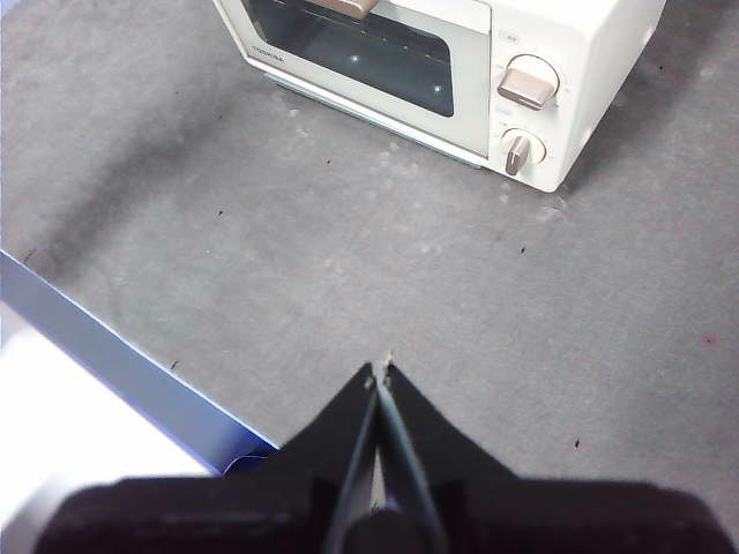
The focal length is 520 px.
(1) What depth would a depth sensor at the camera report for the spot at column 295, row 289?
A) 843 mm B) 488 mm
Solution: B
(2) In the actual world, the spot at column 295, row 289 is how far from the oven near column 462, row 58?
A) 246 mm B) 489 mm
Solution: A
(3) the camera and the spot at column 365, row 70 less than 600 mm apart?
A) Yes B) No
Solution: A
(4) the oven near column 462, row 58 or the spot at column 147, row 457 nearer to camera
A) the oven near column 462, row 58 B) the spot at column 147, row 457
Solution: A
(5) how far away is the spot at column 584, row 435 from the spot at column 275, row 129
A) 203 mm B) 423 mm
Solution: B
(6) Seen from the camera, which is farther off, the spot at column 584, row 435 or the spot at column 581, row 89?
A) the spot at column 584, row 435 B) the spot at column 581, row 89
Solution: A
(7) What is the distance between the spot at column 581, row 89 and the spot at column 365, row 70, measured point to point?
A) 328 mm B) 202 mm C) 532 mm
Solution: B
